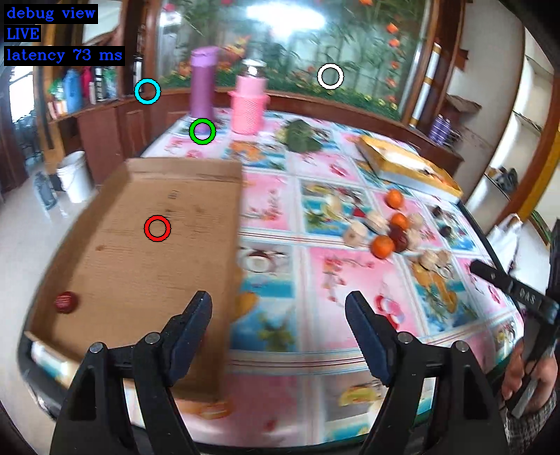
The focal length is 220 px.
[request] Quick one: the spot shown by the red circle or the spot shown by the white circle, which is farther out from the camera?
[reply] spot shown by the white circle
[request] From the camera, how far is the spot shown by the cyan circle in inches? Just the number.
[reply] 39.4
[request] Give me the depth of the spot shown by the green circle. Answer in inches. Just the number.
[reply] 18.2
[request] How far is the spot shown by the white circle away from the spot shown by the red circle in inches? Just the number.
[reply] 55.9
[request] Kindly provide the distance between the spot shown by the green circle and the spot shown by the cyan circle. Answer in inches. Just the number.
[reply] 44.3
